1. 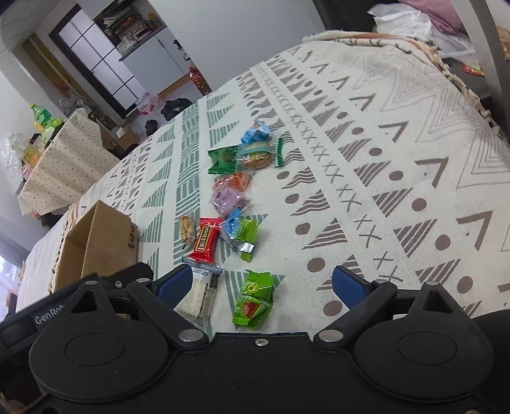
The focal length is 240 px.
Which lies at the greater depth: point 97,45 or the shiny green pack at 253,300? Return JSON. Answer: {"result": "point 97,45"}
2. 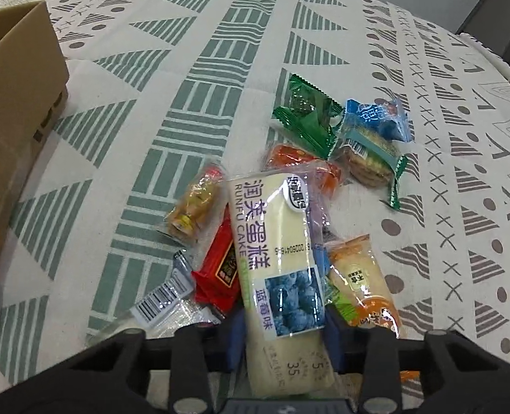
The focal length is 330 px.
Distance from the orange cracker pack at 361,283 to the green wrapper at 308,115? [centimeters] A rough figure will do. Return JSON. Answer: {"result_cm": 13}
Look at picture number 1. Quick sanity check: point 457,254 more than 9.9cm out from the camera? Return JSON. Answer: {"result": true}
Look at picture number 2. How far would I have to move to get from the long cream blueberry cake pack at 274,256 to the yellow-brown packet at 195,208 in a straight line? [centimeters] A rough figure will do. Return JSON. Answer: {"result_cm": 6}
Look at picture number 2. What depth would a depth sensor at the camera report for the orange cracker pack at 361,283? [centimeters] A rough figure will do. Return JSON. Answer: {"result_cm": 17}
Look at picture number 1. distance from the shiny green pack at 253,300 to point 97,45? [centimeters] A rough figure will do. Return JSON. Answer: {"result_cm": 350}
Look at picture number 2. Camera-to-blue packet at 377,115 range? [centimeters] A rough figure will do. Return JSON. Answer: {"result_cm": 25}
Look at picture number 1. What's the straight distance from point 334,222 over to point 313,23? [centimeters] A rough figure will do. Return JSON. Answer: {"result_cm": 159}
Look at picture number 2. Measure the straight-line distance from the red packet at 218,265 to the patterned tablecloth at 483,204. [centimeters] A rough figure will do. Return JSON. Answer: {"result_cm": 26}
